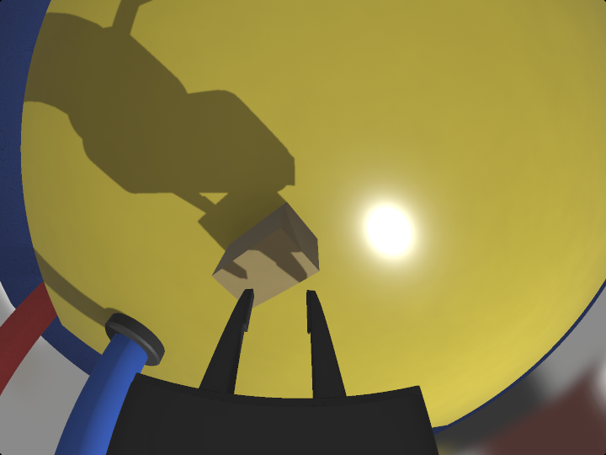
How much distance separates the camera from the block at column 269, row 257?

roughly 126 mm

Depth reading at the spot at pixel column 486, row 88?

roughly 108 mm

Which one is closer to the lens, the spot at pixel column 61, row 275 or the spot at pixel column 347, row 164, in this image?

the spot at pixel column 347, row 164

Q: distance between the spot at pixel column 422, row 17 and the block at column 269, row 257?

roughly 179 mm

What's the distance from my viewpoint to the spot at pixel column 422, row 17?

roughly 92 mm

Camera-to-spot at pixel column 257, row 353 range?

roughly 229 mm

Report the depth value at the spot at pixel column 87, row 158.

roughly 135 mm

